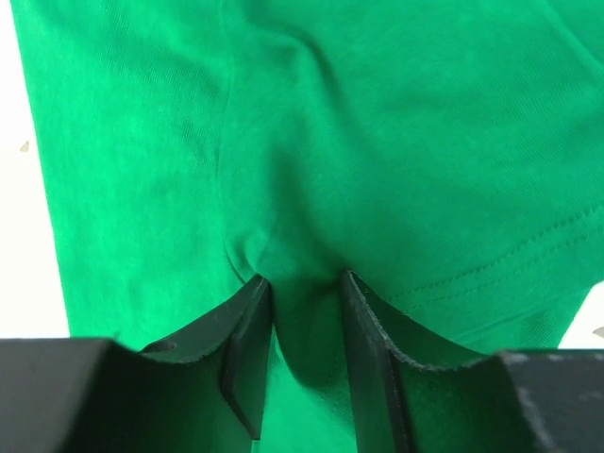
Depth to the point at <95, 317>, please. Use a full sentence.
The estimated depth of the point at <95, 317> from the camera is 17.4 centimeters.
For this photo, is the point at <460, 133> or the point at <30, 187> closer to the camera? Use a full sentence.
When the point at <460, 133> and the point at <30, 187> are compared by distance to the camera, the closer is the point at <460, 133>.
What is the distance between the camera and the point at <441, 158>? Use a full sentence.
The point at <441, 158> lies at roughly 13.3 centimeters from the camera.
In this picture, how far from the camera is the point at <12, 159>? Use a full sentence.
The estimated depth of the point at <12, 159> from the camera is 18.1 centimeters.
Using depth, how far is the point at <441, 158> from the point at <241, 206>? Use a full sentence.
A string stretched from the point at <441, 158> to the point at <241, 206> would measure 7.6 centimeters.
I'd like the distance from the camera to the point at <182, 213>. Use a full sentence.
The estimated depth of the point at <182, 213> from the camera is 15.3 centimeters.
